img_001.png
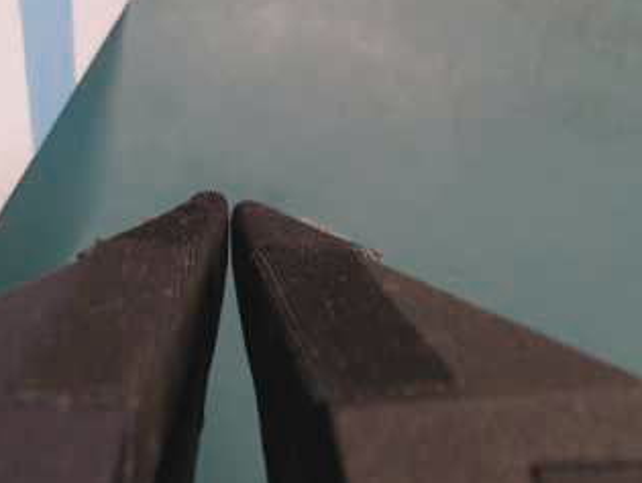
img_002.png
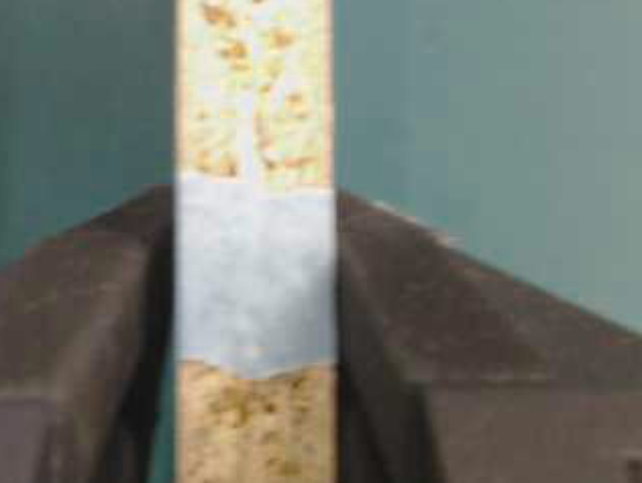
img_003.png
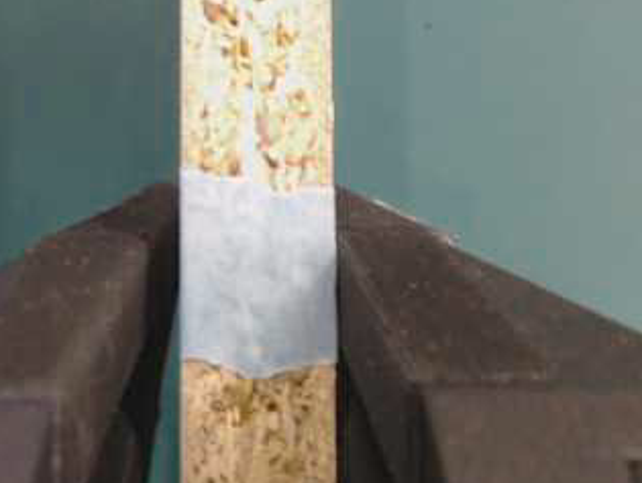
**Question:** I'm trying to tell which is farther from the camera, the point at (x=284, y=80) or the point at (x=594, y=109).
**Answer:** The point at (x=594, y=109)

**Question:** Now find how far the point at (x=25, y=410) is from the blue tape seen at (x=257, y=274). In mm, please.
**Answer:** 75 mm

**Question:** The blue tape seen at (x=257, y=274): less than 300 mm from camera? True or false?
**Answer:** True

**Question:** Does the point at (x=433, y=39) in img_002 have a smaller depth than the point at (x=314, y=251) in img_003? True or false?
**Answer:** False

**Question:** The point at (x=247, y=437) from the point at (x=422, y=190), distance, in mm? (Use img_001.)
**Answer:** 57 mm

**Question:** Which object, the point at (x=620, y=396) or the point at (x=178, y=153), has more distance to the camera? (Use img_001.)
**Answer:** The point at (x=178, y=153)

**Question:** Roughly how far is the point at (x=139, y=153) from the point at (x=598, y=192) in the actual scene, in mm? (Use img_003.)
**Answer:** 66 mm

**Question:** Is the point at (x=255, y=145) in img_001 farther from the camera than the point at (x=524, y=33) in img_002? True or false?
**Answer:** True

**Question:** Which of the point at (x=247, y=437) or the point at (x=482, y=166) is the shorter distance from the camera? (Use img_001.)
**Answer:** The point at (x=247, y=437)

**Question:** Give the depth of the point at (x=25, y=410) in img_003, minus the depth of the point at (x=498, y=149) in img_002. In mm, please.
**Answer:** -111 mm

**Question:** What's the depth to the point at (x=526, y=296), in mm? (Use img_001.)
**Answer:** 218 mm

